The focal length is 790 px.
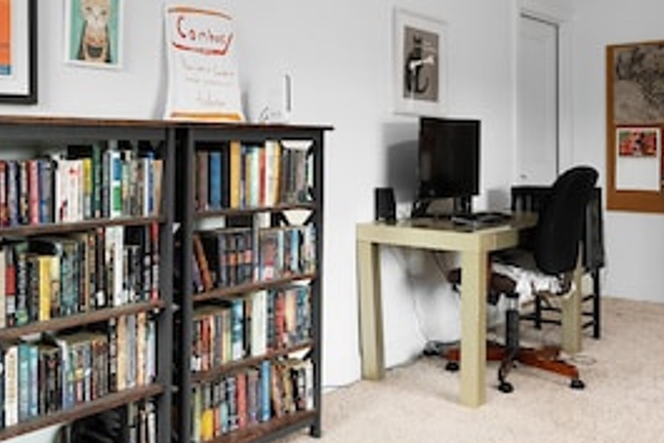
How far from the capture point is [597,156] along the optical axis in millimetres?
6287

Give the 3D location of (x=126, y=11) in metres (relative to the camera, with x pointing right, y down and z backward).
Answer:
(-0.76, -0.78, -2.81)

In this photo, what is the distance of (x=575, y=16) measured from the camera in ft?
20.6

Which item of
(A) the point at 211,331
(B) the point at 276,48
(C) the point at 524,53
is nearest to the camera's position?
(A) the point at 211,331

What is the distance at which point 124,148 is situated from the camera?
8.97ft

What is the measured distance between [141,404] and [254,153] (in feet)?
3.25

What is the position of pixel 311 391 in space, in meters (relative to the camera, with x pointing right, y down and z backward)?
(-0.10, 0.67, -3.31)

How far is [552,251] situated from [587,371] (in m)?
0.78

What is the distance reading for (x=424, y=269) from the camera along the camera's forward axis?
4574 millimetres

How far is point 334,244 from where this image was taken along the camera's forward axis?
390 cm

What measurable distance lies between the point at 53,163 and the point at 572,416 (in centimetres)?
253

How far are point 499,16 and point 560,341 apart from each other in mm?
2080

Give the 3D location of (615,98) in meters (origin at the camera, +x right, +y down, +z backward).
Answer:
(2.06, -0.94, -6.17)

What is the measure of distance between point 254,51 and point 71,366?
1.61 meters

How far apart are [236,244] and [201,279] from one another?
0.21m

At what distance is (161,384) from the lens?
8.71ft

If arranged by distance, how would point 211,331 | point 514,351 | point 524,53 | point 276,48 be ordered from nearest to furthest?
1. point 211,331
2. point 276,48
3. point 514,351
4. point 524,53

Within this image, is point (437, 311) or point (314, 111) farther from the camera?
point (437, 311)

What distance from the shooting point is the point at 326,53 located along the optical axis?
3789mm

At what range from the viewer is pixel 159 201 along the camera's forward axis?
260 cm

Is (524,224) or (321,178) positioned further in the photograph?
(524,224)

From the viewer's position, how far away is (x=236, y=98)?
3235mm

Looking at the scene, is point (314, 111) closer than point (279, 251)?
No
